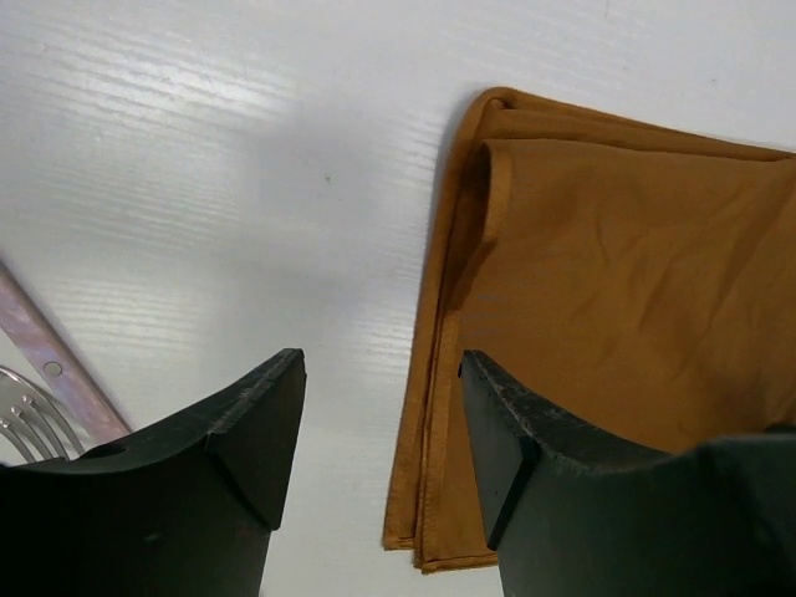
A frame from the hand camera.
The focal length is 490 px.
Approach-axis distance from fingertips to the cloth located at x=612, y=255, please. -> approx. 9.0 centimetres
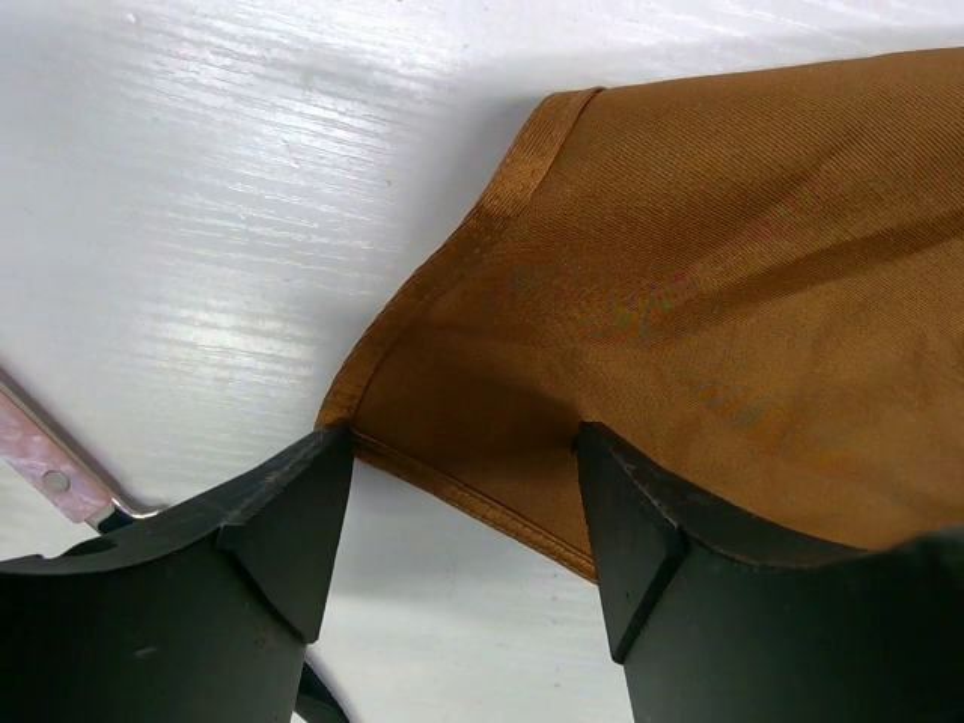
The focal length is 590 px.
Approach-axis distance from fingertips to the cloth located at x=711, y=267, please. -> approx. 2.5 centimetres
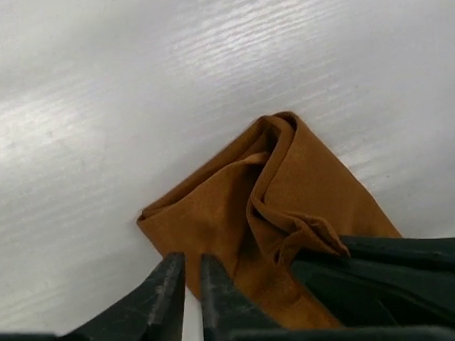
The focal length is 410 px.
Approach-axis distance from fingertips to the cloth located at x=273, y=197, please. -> approx. 2.3 centimetres
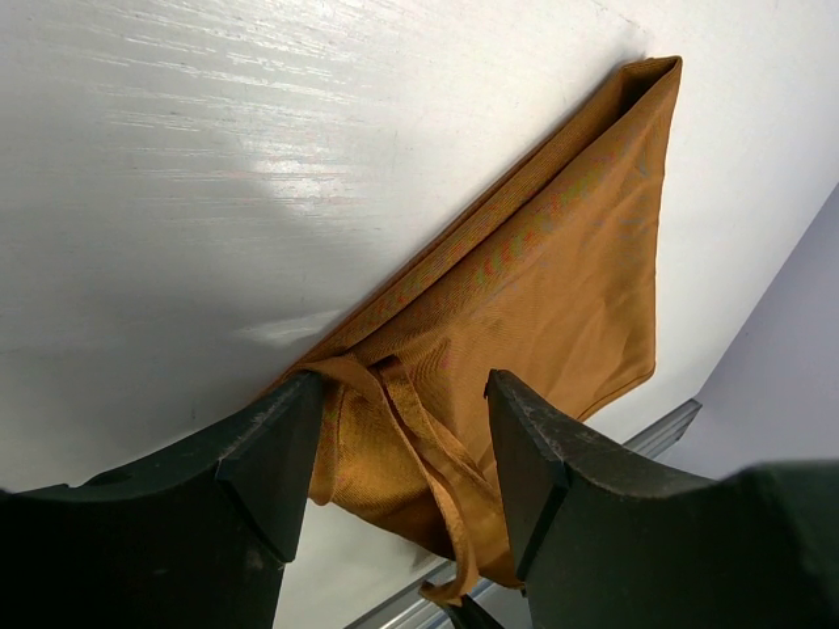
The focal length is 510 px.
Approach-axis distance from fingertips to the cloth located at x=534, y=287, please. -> approx. 5.8 centimetres
